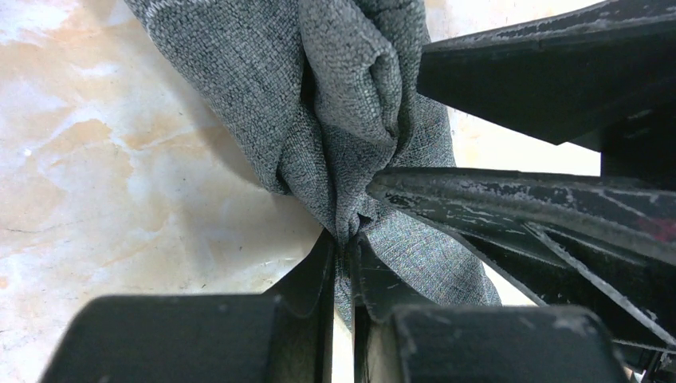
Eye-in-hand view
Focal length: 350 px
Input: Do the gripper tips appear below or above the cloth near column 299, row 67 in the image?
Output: below
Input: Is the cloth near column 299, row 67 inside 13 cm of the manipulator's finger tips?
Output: yes
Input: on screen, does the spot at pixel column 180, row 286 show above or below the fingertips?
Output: below
